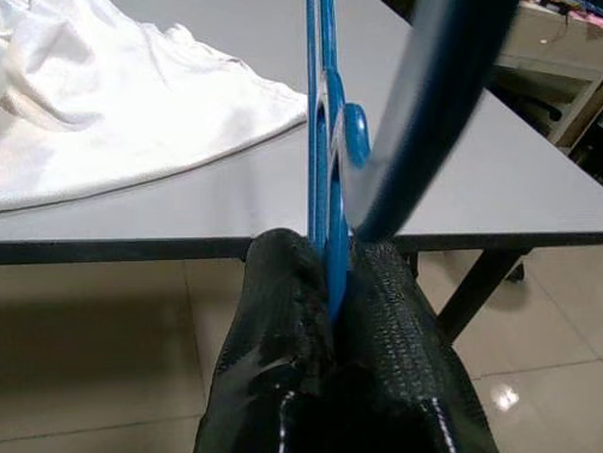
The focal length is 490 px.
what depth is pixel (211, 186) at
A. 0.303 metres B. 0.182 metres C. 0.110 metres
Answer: A.
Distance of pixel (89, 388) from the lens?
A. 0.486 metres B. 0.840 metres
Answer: B.
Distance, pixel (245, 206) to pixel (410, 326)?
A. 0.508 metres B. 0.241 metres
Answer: B.
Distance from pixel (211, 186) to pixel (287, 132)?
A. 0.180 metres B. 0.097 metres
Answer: B.
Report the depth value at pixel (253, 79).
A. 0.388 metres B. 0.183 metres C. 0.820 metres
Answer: A.
